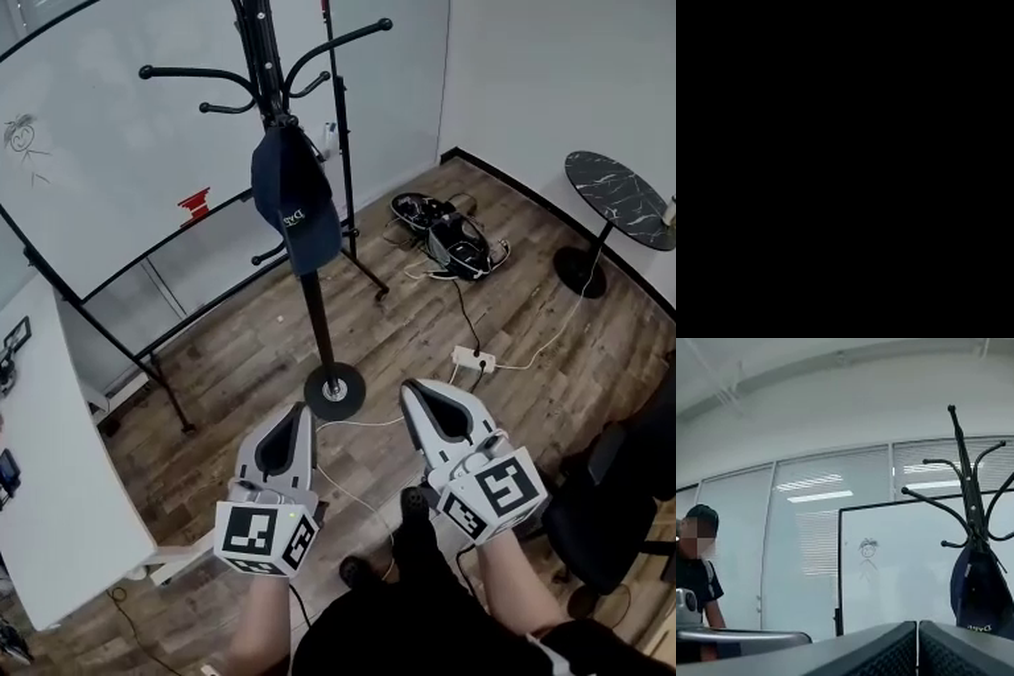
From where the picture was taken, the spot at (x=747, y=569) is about 1.839 m away.
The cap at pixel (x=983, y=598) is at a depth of 0.391 m.
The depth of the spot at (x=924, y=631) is 0.086 m.
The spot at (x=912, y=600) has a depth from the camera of 0.964 m.
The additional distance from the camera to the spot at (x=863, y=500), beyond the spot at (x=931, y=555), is 0.647 m.
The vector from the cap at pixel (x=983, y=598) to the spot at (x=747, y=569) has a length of 1.882 m.
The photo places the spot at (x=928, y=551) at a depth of 1.012 m.
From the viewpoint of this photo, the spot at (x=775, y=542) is 1.807 m away.
